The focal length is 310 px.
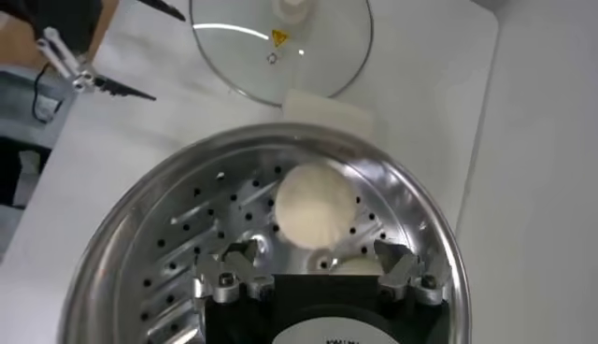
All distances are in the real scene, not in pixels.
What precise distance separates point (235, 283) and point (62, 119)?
3.356 ft

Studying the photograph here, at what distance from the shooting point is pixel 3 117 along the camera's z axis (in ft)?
2.72

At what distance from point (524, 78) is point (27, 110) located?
120.5cm

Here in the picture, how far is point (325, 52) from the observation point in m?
0.50

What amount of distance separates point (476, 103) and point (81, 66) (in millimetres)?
577

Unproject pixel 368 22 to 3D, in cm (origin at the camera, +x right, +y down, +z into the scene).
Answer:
(11.1, -25.6, 51.7)

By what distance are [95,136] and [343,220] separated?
1.175ft

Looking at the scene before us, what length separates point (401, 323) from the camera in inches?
5.20

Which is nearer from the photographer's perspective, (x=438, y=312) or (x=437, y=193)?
(x=438, y=312)

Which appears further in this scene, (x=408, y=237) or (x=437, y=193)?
(x=437, y=193)

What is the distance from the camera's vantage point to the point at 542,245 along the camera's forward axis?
1.152ft

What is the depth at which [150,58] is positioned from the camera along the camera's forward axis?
44.4cm

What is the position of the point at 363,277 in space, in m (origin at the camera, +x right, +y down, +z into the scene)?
(0.032, 0.053, 0.162)

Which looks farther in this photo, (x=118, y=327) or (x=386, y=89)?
(x=386, y=89)

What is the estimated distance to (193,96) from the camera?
448mm

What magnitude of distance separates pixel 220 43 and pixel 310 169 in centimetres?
30.4

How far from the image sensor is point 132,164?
0.42 metres

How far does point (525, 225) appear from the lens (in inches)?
14.97

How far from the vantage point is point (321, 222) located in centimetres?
26.5

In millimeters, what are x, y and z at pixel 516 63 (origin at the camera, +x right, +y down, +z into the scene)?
(345, -181, 496)

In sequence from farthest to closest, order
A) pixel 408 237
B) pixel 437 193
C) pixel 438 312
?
1. pixel 437 193
2. pixel 408 237
3. pixel 438 312

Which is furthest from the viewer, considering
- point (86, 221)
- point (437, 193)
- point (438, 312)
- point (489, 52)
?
point (489, 52)

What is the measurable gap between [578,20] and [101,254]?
23.45 inches
